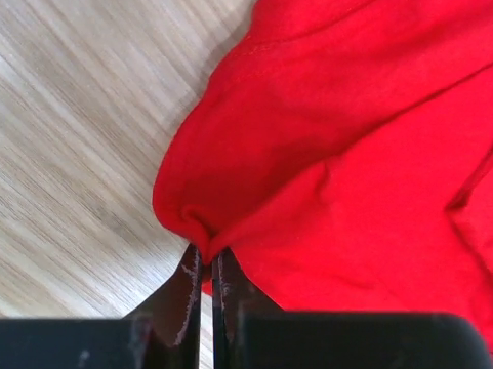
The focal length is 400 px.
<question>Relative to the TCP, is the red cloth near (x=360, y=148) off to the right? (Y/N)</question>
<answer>Y</answer>
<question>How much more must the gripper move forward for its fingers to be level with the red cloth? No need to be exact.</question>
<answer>41 millimeters</answer>
